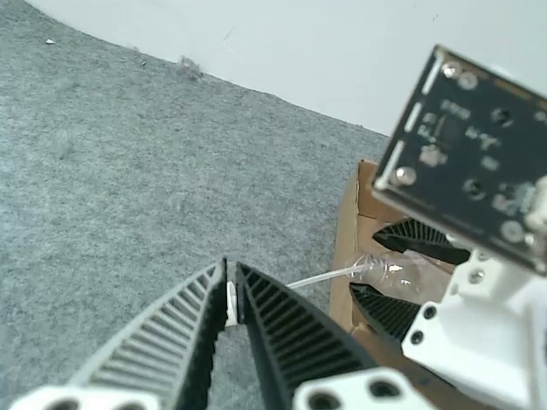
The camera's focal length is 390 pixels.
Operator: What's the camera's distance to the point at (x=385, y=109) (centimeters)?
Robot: About 44.4 cm.
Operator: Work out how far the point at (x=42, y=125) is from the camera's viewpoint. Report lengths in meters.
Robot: About 0.327 m.
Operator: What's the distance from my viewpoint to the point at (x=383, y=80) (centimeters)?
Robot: About 42.6 cm.
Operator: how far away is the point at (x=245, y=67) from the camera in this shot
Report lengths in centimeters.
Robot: About 45.1 cm.
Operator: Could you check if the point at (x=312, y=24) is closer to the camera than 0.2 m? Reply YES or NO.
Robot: NO.
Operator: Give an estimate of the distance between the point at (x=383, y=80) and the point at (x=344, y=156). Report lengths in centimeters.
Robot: About 10.0 cm.
